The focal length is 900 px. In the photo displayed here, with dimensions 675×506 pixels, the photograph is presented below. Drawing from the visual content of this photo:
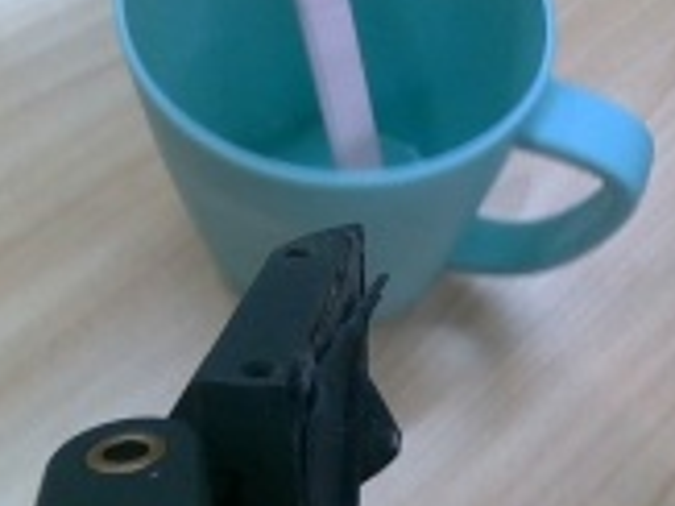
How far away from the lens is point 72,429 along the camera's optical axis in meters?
0.25

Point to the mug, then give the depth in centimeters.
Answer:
(457, 35), 23.1 centimeters

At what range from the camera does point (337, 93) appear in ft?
0.64

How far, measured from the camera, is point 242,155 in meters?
0.18

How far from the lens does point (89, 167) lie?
0.930 ft

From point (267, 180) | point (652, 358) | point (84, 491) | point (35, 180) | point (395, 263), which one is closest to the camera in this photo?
point (84, 491)

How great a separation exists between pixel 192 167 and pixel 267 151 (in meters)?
0.09

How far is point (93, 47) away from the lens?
0.30 meters

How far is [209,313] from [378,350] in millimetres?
49

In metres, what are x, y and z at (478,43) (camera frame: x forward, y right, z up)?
(0.225, 0.036, 0.052)

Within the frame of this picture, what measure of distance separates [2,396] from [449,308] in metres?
0.12

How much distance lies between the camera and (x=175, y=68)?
8.95 inches

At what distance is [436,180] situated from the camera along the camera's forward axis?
18.2 centimetres

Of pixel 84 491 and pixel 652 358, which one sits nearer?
pixel 84 491

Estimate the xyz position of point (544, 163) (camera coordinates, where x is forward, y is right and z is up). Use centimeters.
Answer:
(28.7, 6.8, 2.9)

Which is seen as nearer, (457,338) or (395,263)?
(395,263)

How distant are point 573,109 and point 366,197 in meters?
0.05

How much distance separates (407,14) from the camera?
0.24 m
